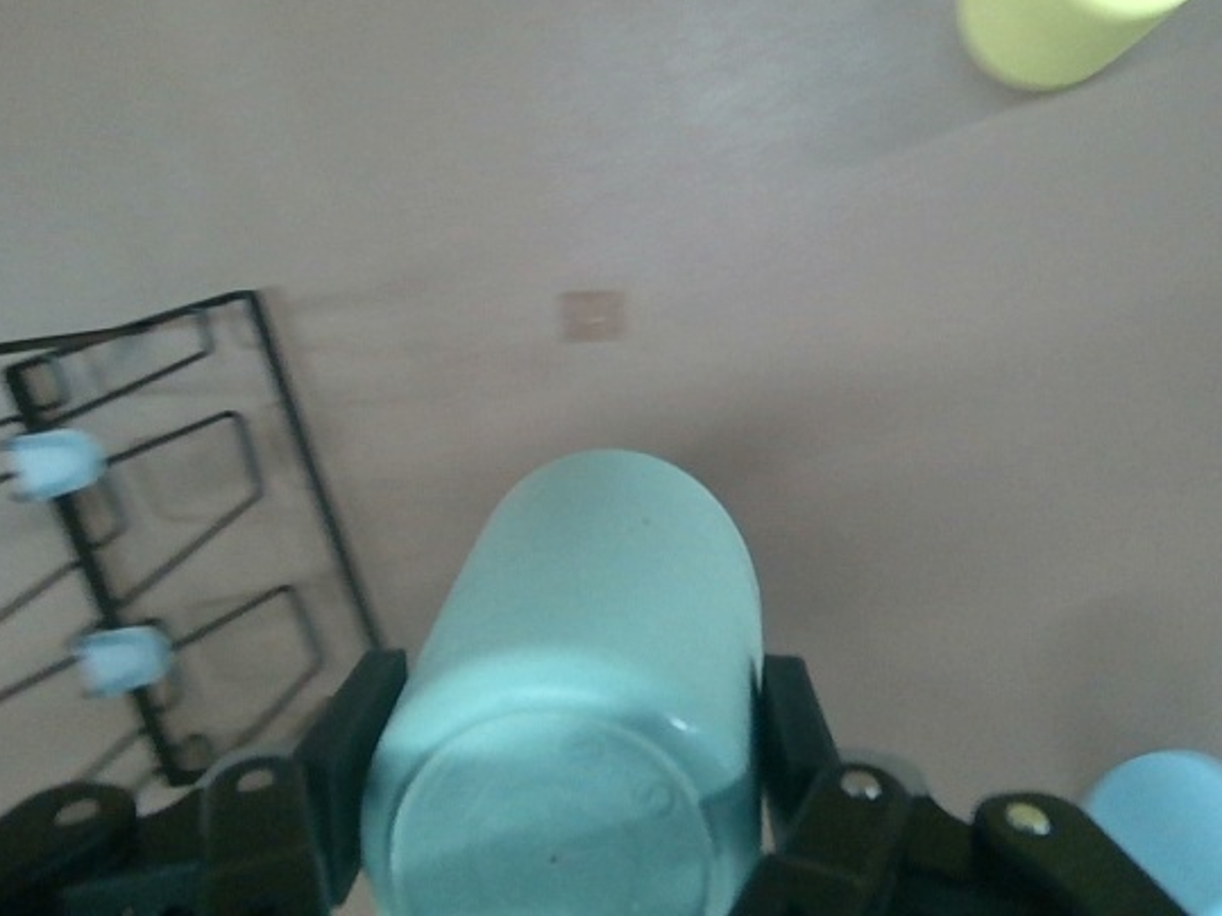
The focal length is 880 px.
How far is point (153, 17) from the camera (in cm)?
40.0
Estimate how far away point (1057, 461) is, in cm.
39.8
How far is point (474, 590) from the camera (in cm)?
15.3
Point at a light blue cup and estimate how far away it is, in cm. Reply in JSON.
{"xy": [563, 769], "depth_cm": 11.9}
